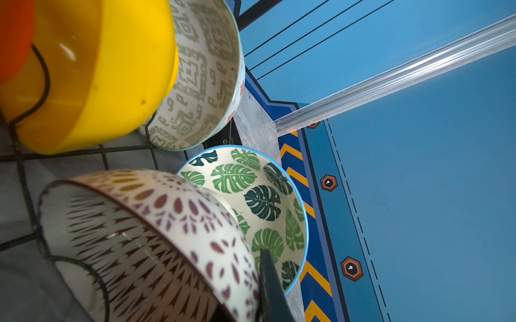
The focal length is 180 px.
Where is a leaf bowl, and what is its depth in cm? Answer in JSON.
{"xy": [251, 189], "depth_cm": 18.3}
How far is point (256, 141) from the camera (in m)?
0.410
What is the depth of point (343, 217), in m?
0.466
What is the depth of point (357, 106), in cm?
54.0
